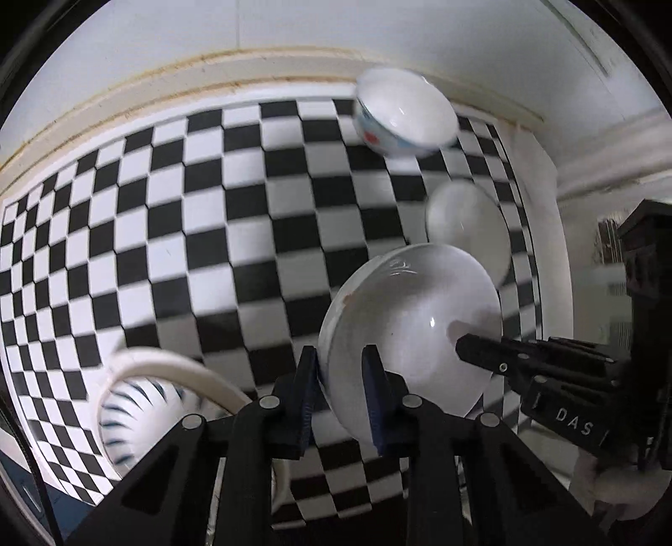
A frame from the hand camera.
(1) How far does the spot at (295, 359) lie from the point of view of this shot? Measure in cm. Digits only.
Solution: 22.4
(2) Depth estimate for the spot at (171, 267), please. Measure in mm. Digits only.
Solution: 201
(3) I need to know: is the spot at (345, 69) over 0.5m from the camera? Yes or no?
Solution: No.
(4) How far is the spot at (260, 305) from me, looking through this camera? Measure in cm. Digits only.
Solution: 21.9
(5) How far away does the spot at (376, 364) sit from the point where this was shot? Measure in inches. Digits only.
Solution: 4.0
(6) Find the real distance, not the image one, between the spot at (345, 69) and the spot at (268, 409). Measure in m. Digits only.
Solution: 0.350
